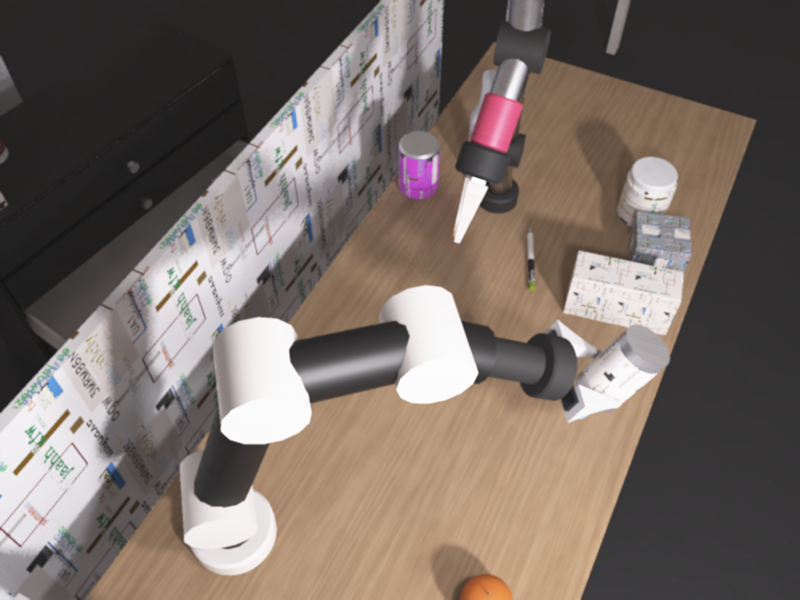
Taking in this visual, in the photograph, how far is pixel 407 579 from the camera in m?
1.07

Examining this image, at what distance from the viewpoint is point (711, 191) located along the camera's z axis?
1504 mm

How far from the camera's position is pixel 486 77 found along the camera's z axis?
53.03 inches

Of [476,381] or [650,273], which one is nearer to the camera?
[476,381]

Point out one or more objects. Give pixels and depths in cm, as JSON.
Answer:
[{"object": "box", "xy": [660, 241], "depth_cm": 134.1}, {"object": "jar", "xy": [647, 189], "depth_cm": 136.6}]

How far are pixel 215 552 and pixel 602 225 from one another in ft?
2.87

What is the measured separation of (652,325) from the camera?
129.4cm

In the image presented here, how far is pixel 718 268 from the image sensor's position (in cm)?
226.2

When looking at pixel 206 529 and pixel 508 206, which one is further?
pixel 508 206

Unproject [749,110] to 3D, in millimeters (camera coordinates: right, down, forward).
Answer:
(1184, -642, 2674)

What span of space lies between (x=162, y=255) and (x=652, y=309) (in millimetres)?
764

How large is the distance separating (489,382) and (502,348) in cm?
36.7

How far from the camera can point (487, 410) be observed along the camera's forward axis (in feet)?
4.01

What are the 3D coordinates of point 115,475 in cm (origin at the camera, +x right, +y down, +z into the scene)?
(-45.6, 28.1, 126.4)

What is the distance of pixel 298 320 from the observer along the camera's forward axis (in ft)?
4.35

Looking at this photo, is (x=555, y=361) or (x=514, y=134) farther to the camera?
(x=514, y=134)

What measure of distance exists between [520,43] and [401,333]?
0.46m

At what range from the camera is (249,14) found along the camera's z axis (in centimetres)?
301.8
